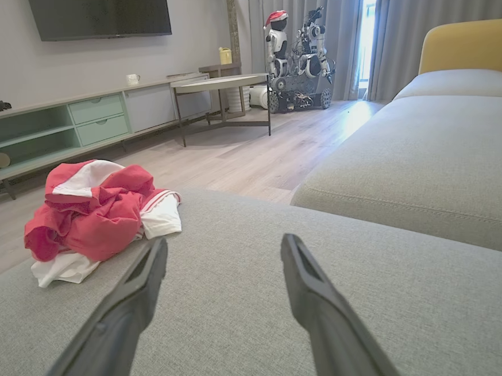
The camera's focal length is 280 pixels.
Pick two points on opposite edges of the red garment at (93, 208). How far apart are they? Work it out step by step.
Real size ~ 14.2 cm
Opposite edges: (93, 160), (93, 260)
Size in pixels = 260 - 160 = 100 px
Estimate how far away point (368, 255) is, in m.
0.320
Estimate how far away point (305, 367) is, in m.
0.212
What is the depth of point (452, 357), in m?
0.199
